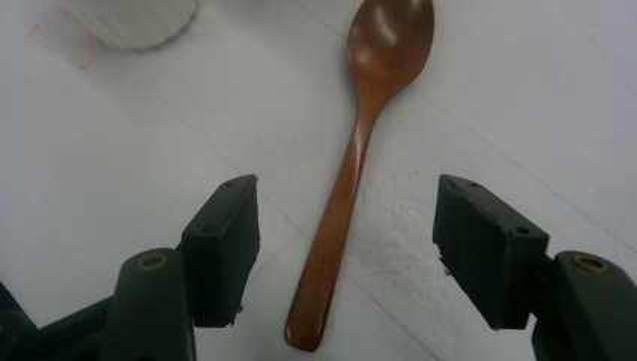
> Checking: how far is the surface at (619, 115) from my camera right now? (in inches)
Approximately 6.4in
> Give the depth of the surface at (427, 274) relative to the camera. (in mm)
Approximately 144mm
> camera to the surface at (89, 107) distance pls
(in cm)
Approximately 17.0cm
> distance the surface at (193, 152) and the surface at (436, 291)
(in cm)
Approximately 13.1cm
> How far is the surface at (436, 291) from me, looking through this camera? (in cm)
Approximately 14.3cm
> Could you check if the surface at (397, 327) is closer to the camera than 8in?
Yes
